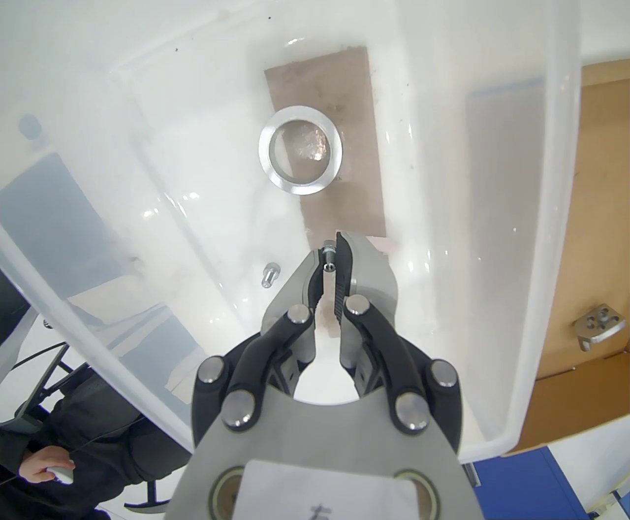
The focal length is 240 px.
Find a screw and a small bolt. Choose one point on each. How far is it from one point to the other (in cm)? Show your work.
Screw: at (272, 270), depth ~ 18.6 cm
Small bolt: at (329, 249), depth ~ 12.6 cm
Offset across the image ~ 4.7 cm
Depth offset = 18.6 - 12.6 = 6.0 cm
Total distance = sqrt(offset across the image**2 + depth offset**2) = sqrt(4.7**2 + 6.0**2) = 7.6 cm
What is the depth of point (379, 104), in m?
0.144
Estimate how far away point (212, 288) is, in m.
0.198
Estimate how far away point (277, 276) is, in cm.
19.2
